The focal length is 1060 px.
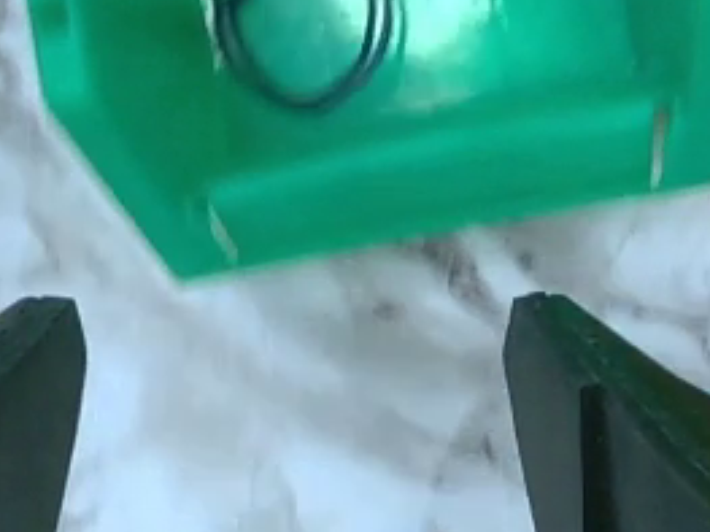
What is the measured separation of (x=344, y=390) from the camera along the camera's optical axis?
264 mm

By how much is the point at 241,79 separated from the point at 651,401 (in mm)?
171

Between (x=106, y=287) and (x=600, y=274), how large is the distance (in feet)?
0.40

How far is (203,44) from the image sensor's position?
24.3 centimetres

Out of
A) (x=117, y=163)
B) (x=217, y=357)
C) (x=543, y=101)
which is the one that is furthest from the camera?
(x=217, y=357)

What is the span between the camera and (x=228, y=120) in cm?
25.2

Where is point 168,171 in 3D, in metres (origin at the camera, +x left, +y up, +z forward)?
(0.036, 0.019, 0.205)

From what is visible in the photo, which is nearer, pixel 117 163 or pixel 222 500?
pixel 117 163

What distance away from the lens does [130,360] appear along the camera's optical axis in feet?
0.88

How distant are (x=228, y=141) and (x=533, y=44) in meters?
0.07

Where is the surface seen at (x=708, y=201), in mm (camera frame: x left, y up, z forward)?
(-82, 15, 247)

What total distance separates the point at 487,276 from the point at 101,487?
4.42 inches

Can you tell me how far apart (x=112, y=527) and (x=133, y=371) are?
4.2 cm

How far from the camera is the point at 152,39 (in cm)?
21.0

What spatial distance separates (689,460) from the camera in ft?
0.29

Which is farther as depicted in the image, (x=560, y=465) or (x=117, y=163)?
(x=117, y=163)

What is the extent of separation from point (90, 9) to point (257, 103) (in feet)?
0.25

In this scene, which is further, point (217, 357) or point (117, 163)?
point (217, 357)

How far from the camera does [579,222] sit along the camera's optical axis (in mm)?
251

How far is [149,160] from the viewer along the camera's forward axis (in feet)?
0.65

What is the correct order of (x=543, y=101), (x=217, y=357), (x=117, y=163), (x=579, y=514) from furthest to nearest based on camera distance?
(x=217, y=357), (x=543, y=101), (x=117, y=163), (x=579, y=514)

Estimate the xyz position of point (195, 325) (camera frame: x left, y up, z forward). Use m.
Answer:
(0.040, -0.014, 0.266)

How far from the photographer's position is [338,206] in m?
0.21
